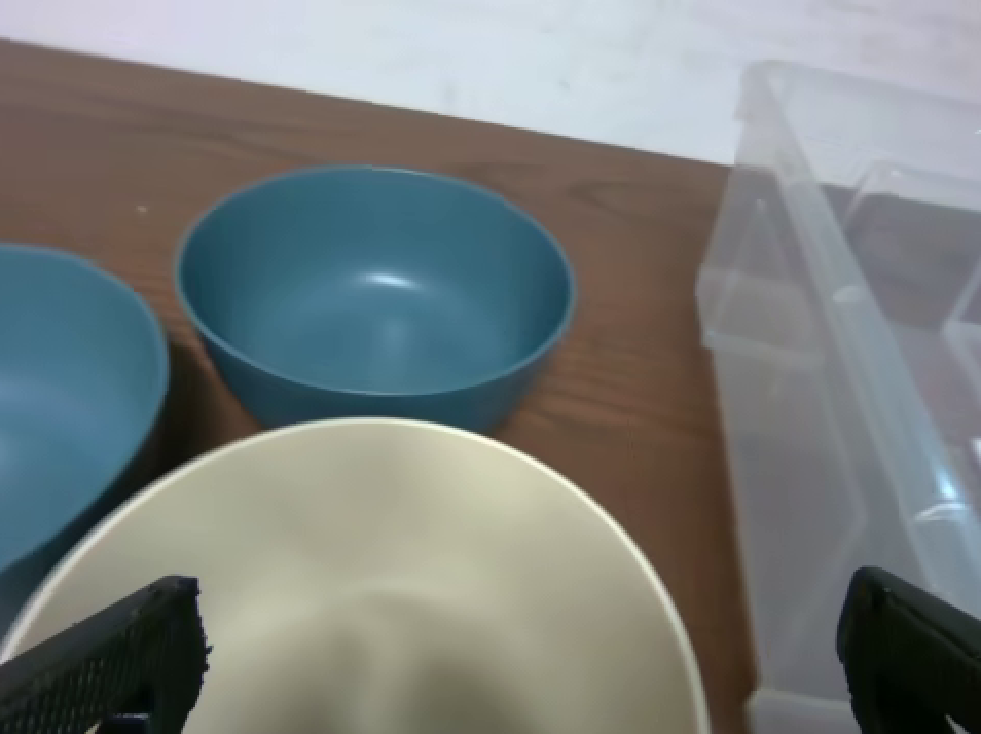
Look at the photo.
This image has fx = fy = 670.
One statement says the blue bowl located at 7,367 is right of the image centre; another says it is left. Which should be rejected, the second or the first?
the first
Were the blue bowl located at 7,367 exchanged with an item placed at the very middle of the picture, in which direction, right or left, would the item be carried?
left
